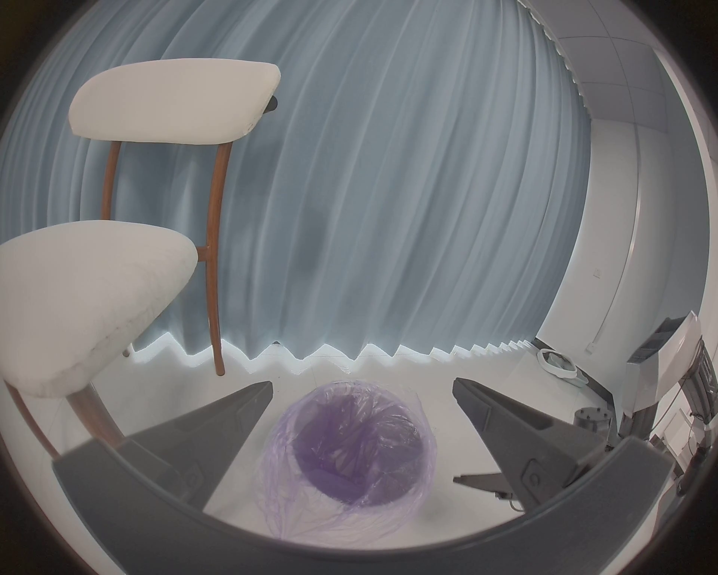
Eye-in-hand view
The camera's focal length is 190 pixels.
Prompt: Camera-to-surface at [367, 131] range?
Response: 0.457 m.

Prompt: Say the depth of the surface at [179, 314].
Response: 0.435 m.

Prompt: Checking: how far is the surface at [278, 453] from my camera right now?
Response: 0.194 m.

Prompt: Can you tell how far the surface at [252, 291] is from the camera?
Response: 0.494 m.

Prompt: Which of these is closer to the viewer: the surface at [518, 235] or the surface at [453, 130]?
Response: The surface at [453, 130].

